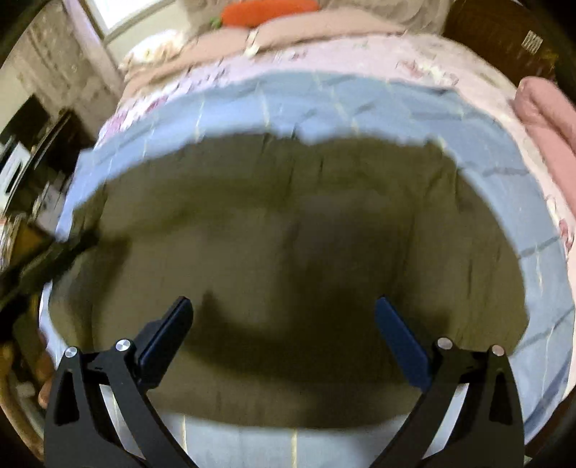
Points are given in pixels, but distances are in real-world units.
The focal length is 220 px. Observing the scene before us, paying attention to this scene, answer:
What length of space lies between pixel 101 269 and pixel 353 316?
0.206 meters

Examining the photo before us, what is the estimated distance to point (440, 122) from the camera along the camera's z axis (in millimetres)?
323

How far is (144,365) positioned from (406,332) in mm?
101

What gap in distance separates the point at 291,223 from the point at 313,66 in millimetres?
598

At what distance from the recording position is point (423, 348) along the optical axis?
0.205 feet

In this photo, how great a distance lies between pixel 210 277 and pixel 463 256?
0.589 feet

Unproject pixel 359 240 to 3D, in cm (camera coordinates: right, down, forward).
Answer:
(5.0, 0.3, 14.2)

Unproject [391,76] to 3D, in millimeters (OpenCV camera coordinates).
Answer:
(281, -417, 422)

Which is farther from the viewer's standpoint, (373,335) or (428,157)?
(428,157)

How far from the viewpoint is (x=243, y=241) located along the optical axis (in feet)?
0.460

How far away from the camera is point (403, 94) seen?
1.225 ft

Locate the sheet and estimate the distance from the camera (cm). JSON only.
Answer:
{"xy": [325, 91], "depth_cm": 40.8}

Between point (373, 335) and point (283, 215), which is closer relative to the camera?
point (373, 335)

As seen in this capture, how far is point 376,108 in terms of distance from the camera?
1.175ft

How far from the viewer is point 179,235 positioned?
0.465 ft

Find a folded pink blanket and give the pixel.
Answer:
(547,119)

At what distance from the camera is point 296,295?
13.0 centimetres

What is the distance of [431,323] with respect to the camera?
113 millimetres
